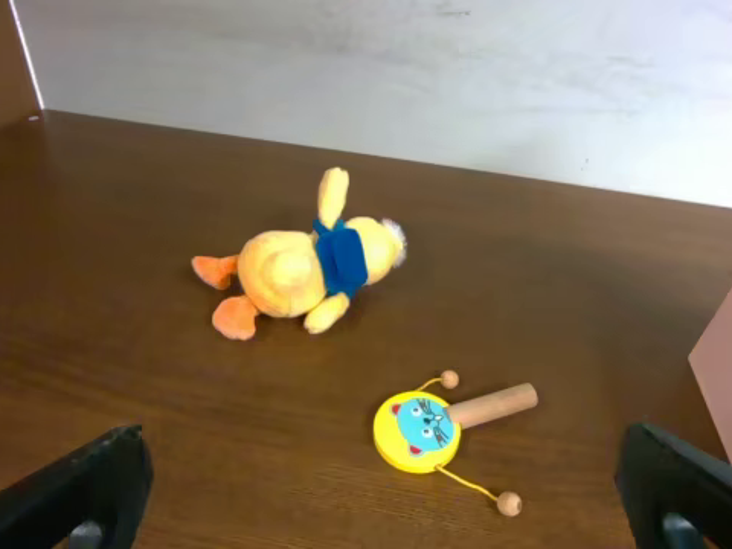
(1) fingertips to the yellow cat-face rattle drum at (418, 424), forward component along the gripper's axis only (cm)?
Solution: The yellow cat-face rattle drum at (418, 424) is 14.6 cm ahead.
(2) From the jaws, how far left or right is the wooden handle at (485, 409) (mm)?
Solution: Something like 59 mm to the right.
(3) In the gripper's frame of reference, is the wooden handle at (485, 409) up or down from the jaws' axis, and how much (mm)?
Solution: The up/down offset of the wooden handle at (485, 409) from the tool axis, in the gripper's own frame, is 130 mm down.
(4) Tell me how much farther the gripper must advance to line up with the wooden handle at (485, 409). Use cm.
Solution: 16.0 cm more.
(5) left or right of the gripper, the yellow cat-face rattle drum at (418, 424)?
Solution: Right, I think.
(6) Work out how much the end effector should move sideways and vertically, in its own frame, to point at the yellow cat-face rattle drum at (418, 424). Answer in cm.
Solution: To line the gripper up with the yellow cat-face rattle drum at (418, 424) in its own frame, it should move 1.8 cm to the right and 12.8 cm down.
